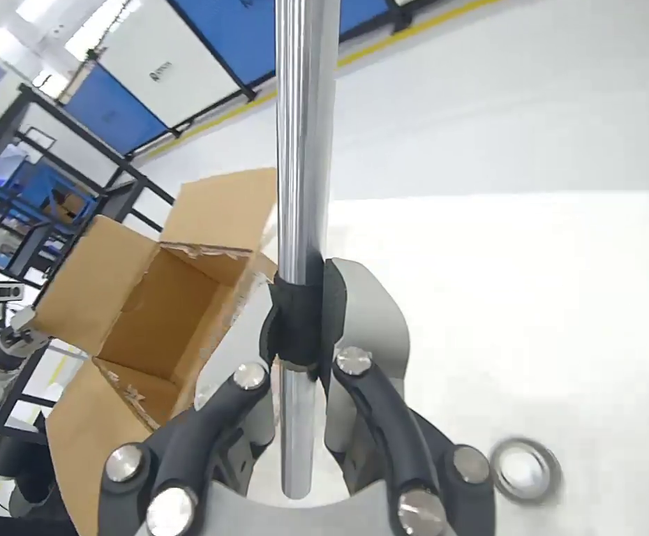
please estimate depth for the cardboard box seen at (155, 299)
about 0.616 meters
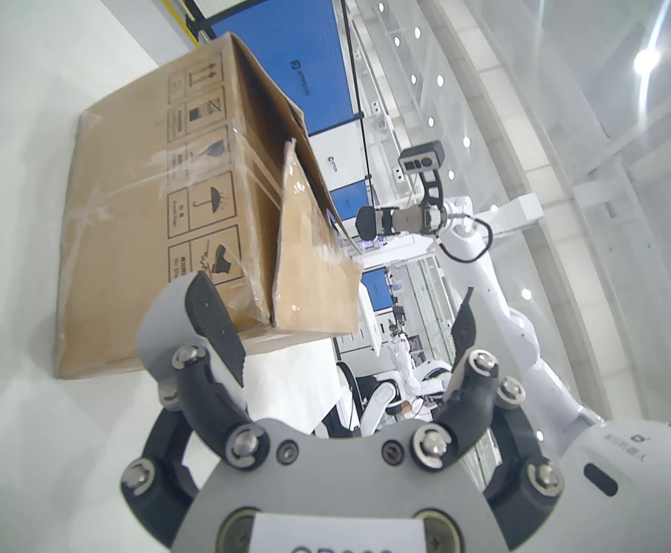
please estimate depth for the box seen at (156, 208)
about 0.159 meters
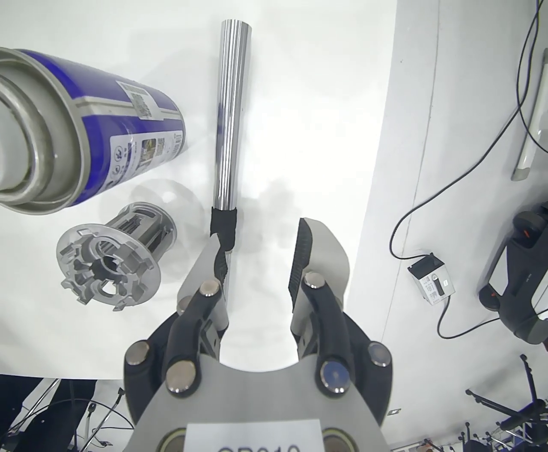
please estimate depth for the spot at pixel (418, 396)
about 1.339 meters
